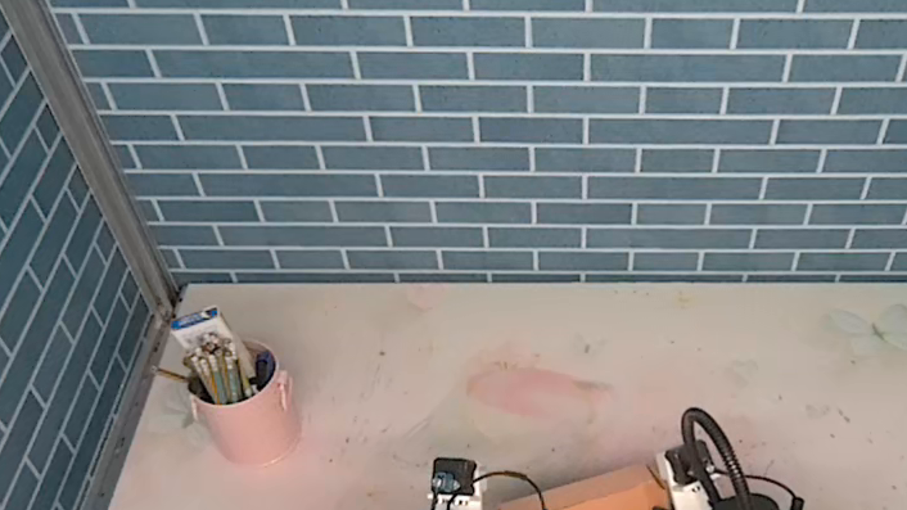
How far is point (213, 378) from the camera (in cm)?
94.0
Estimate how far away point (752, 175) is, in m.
1.132
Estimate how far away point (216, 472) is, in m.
1.067
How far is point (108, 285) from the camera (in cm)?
114.2
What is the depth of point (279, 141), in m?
1.099
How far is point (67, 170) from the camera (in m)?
1.067
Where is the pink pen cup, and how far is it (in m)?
(270, 419), 1.012 m
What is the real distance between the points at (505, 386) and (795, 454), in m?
0.350
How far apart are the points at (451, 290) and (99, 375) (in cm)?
43.7
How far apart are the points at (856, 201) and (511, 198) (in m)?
0.425
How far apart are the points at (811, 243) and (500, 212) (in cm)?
39.9
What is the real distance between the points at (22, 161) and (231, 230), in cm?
27.0
